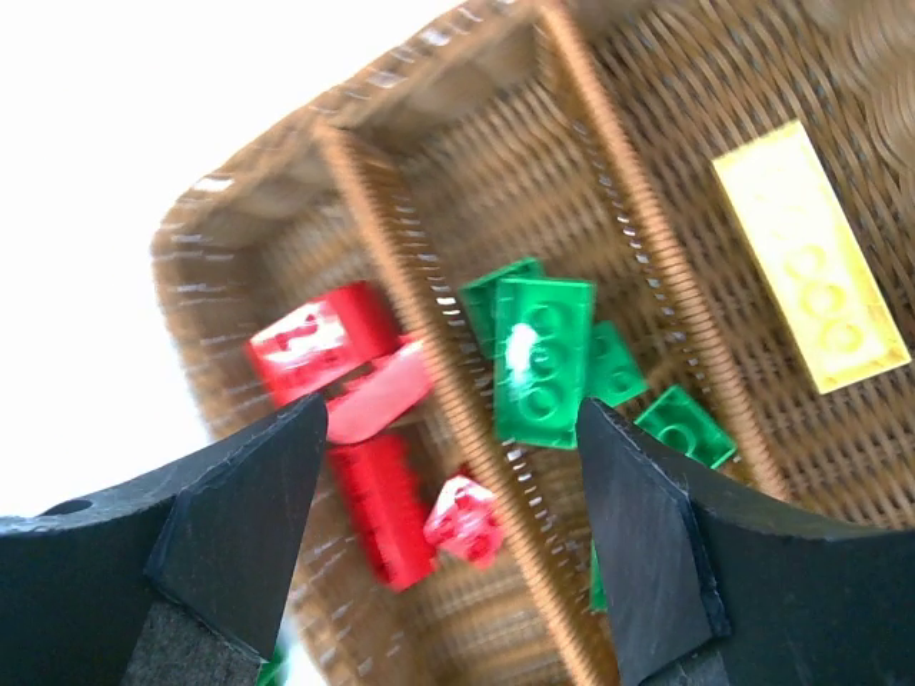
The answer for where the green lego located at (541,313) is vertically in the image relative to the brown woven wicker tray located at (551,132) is down.
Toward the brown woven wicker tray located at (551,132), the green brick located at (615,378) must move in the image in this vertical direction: up.
